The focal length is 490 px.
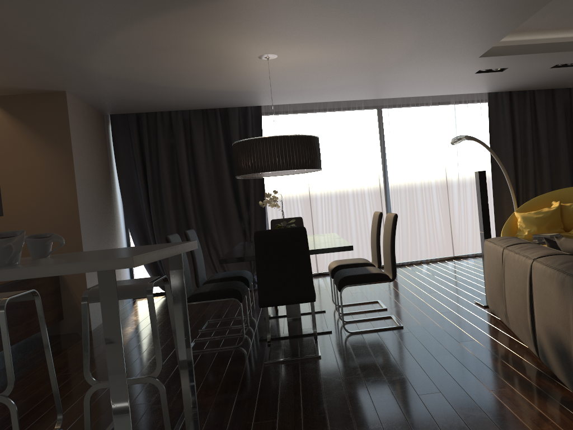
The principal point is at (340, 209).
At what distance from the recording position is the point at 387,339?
12.7 feet

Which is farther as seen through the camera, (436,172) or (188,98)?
(436,172)

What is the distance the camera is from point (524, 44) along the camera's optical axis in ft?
17.5

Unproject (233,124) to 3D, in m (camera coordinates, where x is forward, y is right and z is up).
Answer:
(6.90, -1.51, 1.20)

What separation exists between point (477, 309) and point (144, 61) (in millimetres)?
3741

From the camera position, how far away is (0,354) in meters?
4.06

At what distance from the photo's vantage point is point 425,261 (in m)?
7.70

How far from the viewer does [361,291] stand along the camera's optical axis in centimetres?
591

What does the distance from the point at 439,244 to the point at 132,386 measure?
537 cm

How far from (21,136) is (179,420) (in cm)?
385

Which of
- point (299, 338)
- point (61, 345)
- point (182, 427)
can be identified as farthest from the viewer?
point (61, 345)

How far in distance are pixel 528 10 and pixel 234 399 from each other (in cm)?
363

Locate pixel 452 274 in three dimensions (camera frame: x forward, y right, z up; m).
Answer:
(6.47, 1.47, -0.85)

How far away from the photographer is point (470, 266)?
7.01m

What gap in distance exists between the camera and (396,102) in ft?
25.0

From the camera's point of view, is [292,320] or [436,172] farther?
[436,172]

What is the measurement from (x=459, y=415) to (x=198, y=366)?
202 cm

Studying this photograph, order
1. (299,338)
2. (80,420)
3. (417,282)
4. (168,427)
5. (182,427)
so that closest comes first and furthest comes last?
(168,427)
(182,427)
(80,420)
(299,338)
(417,282)

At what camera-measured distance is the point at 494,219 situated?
795cm

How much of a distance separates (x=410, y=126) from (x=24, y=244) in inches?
210

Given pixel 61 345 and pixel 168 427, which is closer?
pixel 168 427

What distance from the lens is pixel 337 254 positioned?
7.42m

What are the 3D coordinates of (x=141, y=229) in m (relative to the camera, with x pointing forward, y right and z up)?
(6.81, -2.76, -0.27)
